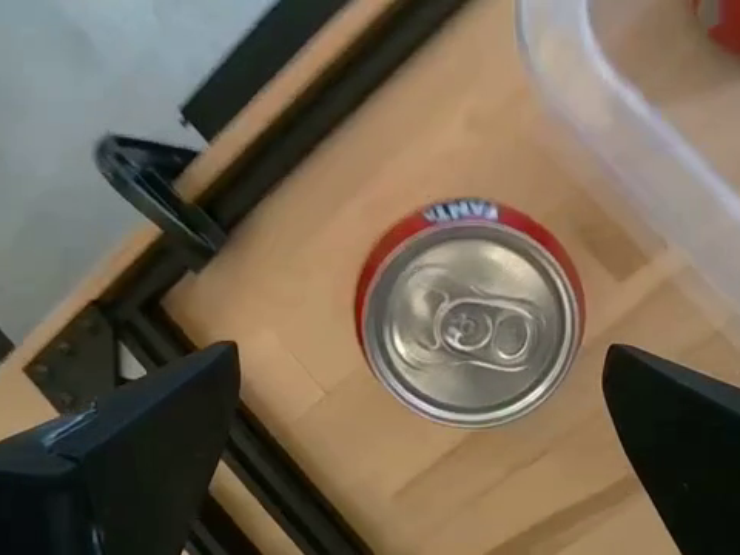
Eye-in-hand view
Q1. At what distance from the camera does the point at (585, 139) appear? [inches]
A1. The camera's distance to the point at (585, 139) comes out to 9.2 inches.

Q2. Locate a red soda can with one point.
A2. (467, 313)

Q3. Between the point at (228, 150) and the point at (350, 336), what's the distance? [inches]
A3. The estimated distance from the point at (350, 336) to the point at (228, 150) is 4.4 inches.

